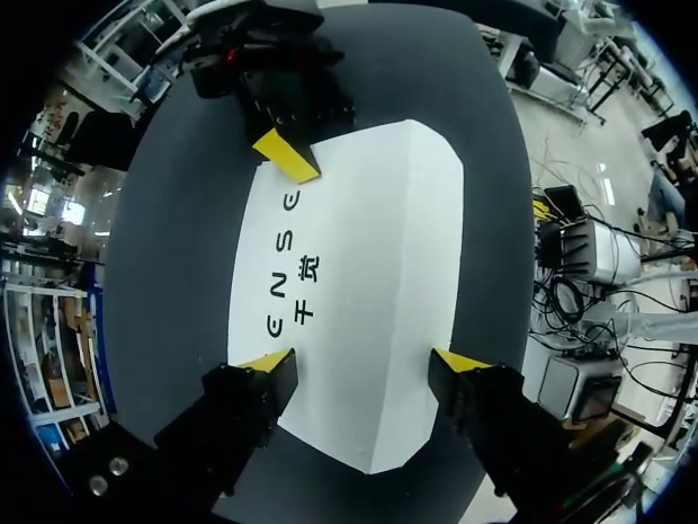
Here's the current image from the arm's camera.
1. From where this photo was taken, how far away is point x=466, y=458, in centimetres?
Close to 15.6 centimetres.
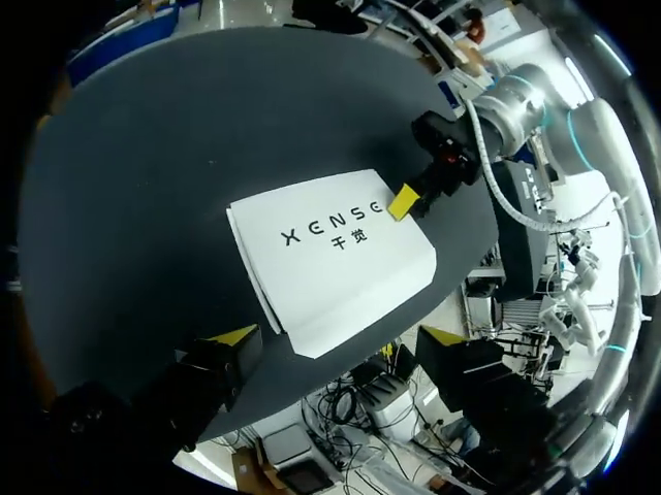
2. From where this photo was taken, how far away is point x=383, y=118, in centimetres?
Close to 36.2 centimetres.
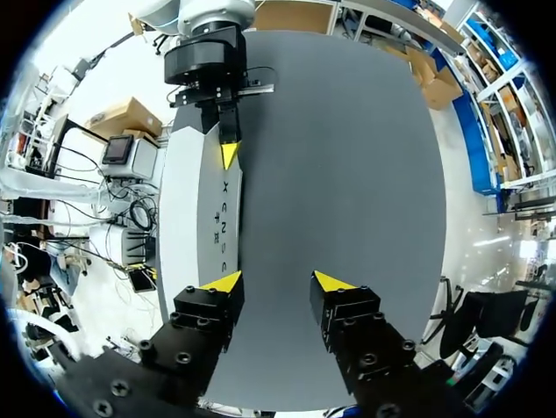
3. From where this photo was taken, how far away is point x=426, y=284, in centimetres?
Close to 32.1 centimetres.
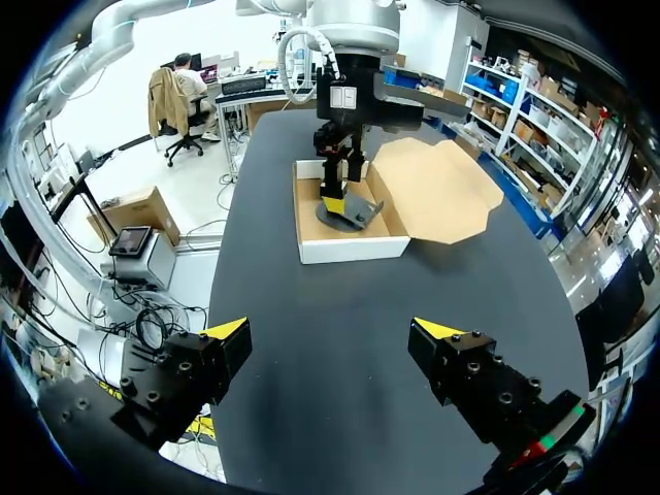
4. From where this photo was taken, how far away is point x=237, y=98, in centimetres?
Close to 107.7 centimetres.
